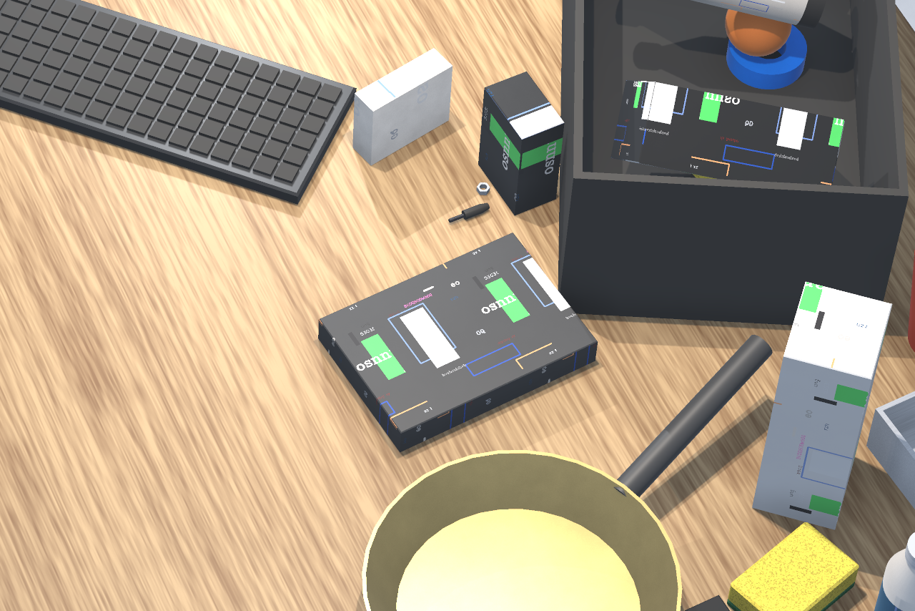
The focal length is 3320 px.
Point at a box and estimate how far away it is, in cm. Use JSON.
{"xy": [520, 143], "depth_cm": 268.8}
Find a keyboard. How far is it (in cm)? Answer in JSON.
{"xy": [168, 94], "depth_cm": 280.5}
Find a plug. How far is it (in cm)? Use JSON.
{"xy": [471, 212], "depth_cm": 275.1}
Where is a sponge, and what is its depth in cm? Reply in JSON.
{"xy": [795, 576], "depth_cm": 252.0}
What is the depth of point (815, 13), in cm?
277.2
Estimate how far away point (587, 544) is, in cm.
255.8
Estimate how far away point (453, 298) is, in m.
2.669
